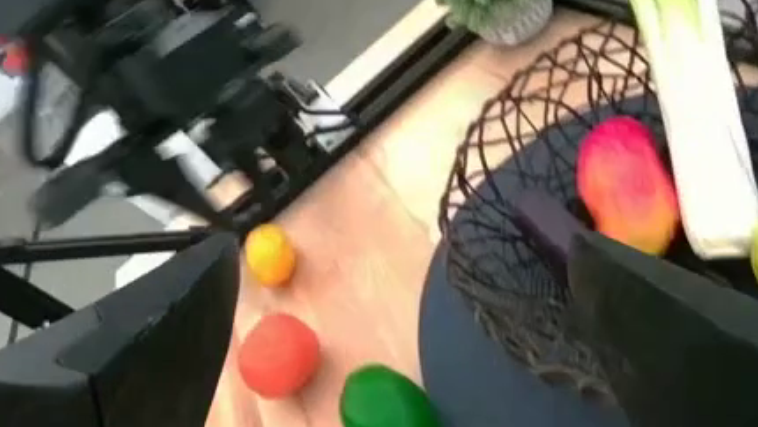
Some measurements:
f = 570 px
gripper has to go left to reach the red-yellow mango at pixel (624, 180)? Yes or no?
No.
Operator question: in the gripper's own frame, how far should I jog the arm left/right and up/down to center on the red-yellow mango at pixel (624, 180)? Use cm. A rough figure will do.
Right by 17 centimetres, down by 9 centimetres.
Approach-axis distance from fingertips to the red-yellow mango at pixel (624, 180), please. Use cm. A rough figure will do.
25 centimetres.
